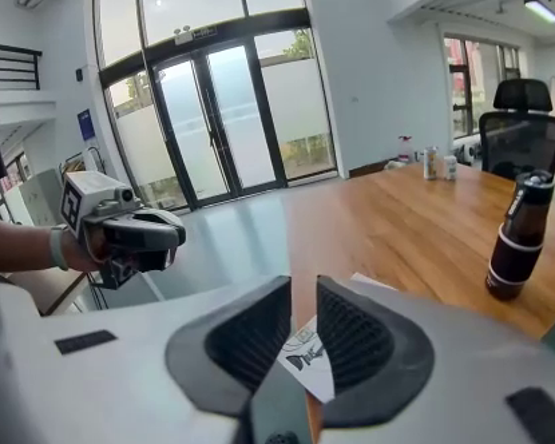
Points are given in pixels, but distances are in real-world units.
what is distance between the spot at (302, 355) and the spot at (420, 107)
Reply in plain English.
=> About 12.7 feet.
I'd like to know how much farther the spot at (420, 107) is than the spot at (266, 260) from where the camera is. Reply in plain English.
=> Depth difference is 1.9 feet.
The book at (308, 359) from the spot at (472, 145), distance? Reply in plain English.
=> Around 15.5 feet, point to point.
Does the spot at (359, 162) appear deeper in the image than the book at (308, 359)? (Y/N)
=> Y
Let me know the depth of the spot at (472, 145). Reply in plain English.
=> Estimated at 8.9 feet.
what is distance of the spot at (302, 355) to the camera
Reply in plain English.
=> Looks like 1.2 feet.
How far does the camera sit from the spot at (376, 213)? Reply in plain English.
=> Roughly 2.3 feet from the viewpoint.
